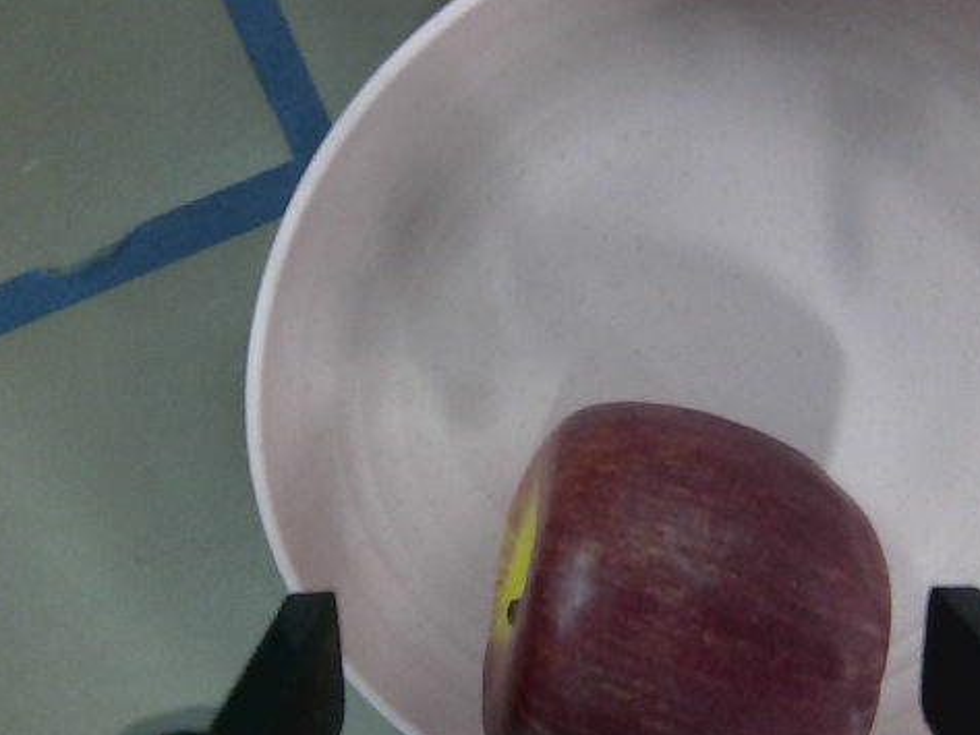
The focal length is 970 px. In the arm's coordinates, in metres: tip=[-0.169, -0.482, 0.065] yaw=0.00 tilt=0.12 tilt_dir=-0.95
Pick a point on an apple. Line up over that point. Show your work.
Apple: pixel (690, 632)
Going straight down, the gripper lands at: (631, 610)
Error right in the image ≈ 0.008 m
Error up in the image ≈ 0.001 m
Image right, in the arm's axes = (cos(yaw), sin(yaw)) = (cos(0.00), sin(0.00)) = (1.000, 0.000)
Image up, in the arm's axes = (-sin(yaw), cos(yaw)) = (0.000, 1.000)
Move = error right × image right + error up × image up = 0.008 × (1.000, 0.000) + 0.001 × (0.000, 1.000) = (0.008, 0.001) m
Target = tip + move = (-0.169, -0.482) + (0.008, 0.001) = (-0.161, -0.481) m
Distance to move = √(0.008² + 0.001²) = 0.008 m
Already lined up (within 0.02 m)? 0.008 < 0.02, so yes
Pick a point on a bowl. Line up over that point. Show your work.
Bowl: pixel (796, 162)
Going straight down, the gripper lands at: (631, 610)
Error right in the image ≈ 0.043 m
Error up in the image ≈ 0.065 m
Image right, in the arm's axes = (cos(yaw), sin(yaw)) = (cos(0.00), sin(0.00)) = (1.000, 0.000)
Image up, in the arm's axes = (-sin(yaw), cos(yaw)) = (0.000, 1.000)
Move = error right × image right + error up × image up = 0.043 × (1.000, 0.000) + 0.065 × (0.000, 1.000) = (0.043, 0.065) m
Target = tip + move = (-0.169, -0.482) + (0.043, 0.065) = (-0.126, -0.417) m
Distance to move = √(0.043² + 0.065²) = 0.078 m
Already lined up (within 0.02 m)? 0.078 ≥ 0.02, so no
